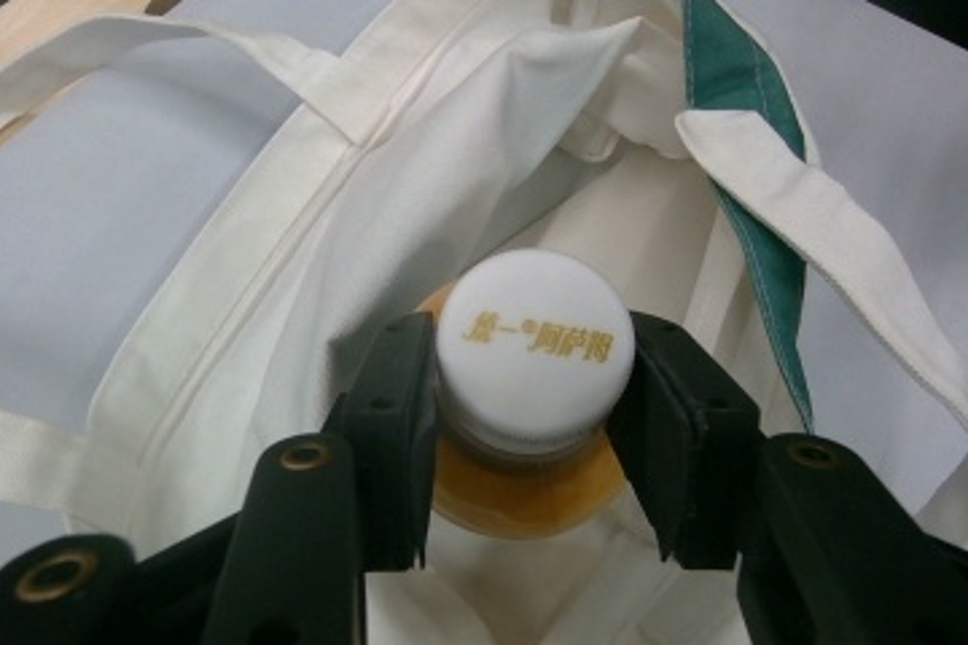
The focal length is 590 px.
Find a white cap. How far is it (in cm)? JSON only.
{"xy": [536, 326], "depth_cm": 9.1}
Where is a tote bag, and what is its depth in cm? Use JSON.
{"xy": [506, 124], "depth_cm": 20.0}
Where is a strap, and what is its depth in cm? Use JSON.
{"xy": [797, 200], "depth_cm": 17.4}
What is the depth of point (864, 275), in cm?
16.5
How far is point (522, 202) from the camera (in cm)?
27.3
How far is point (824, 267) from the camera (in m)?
0.165
